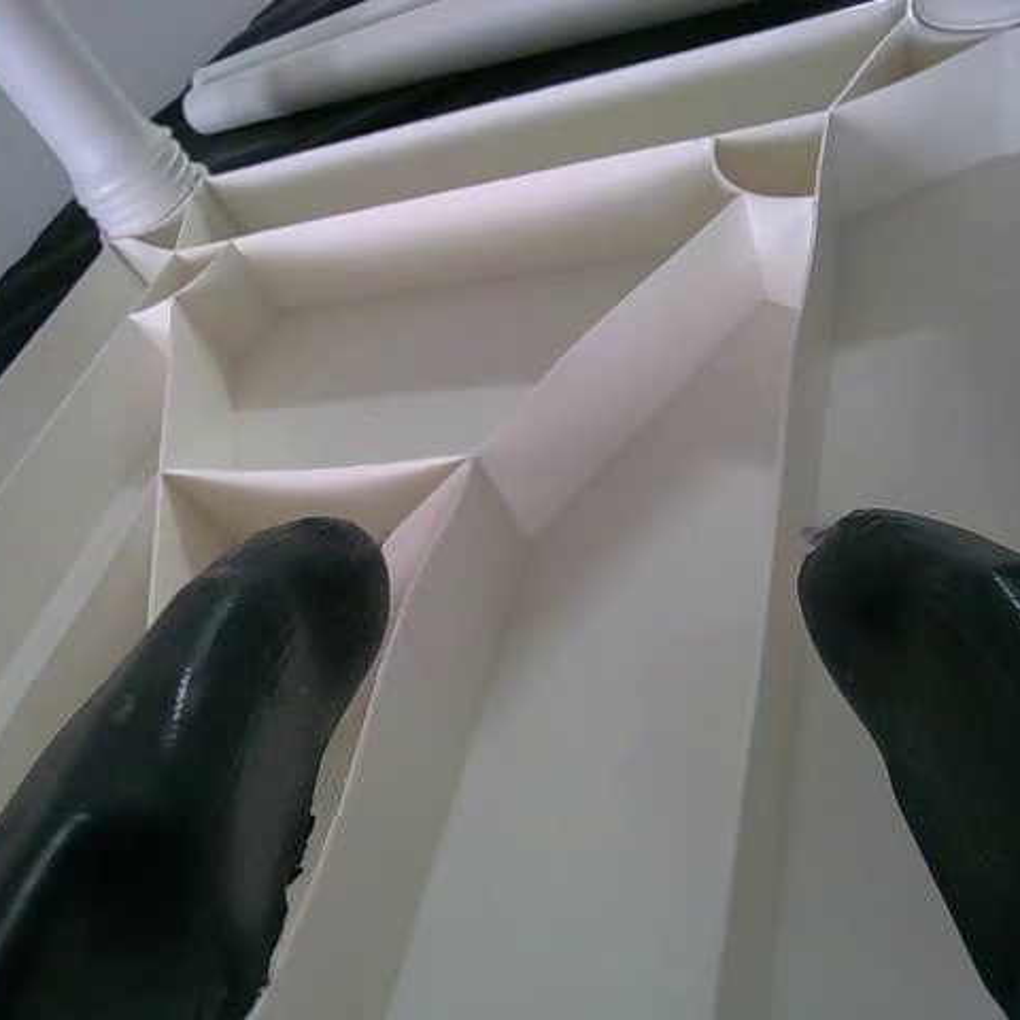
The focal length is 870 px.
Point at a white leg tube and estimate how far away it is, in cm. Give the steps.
Location: (130, 175)
Edge pixels: (32, 123), (99, 64)
Span in pixels = sqrt((99 - 32)**2 + (123 - 64)**2) = 89 px
Physical span ~ 3.1 cm
Distance from the camera = focal length * physical span / span in pixels = 870 * 3.1 / 89 = 30.3 cm
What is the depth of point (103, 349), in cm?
28.2
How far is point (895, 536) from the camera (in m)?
0.09
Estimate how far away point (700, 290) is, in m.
0.20
